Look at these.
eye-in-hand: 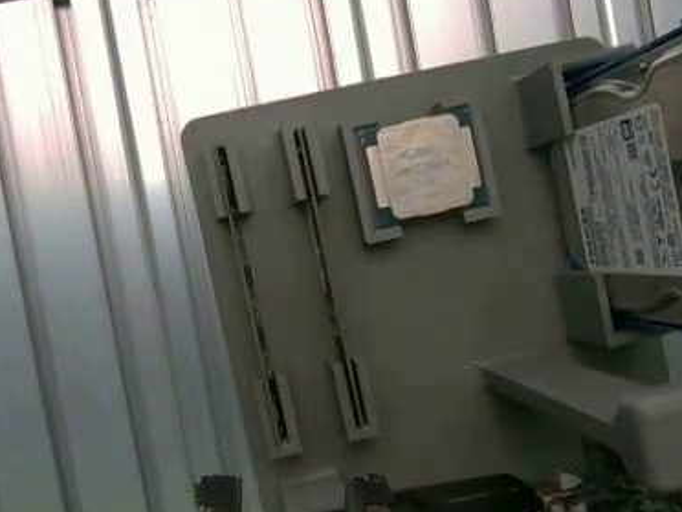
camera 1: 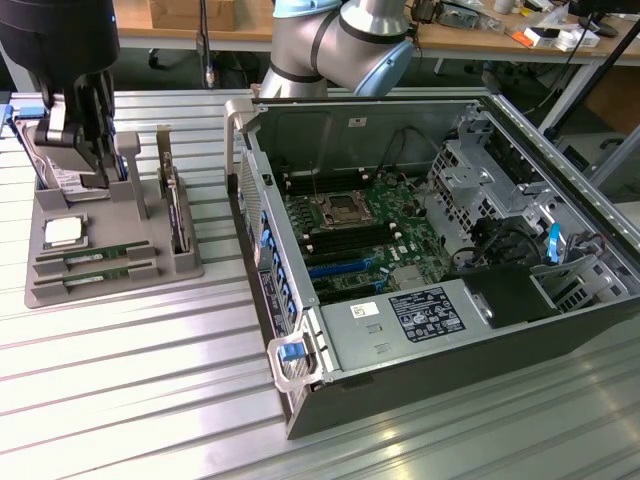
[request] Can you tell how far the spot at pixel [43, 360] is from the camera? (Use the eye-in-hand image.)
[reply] 330 millimeters
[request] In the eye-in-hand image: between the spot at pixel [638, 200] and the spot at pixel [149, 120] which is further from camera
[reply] the spot at pixel [149, 120]
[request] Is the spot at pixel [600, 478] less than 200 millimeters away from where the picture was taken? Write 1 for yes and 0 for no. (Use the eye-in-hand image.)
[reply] 0
